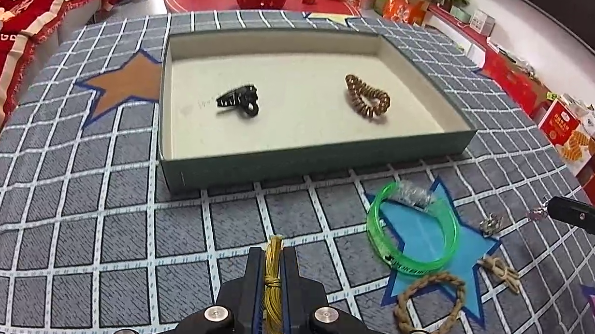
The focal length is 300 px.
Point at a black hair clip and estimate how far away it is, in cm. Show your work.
Position in the image: (244, 96)
Edges: (216, 103), (257, 100)
Size in pixels = √((257 − 216)² + (103 − 100)²) = 41 px
True size ≈ 3.8 cm
Distance = focal length × true size / size in pixels = 300 × 3.8 / 41 = 27.8 cm
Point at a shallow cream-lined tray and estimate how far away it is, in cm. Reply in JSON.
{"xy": [306, 129], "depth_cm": 26.3}
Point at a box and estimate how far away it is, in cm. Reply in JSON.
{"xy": [481, 22], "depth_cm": 154.7}
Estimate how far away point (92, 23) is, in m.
1.591
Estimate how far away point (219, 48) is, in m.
0.334
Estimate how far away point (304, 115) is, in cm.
27.5
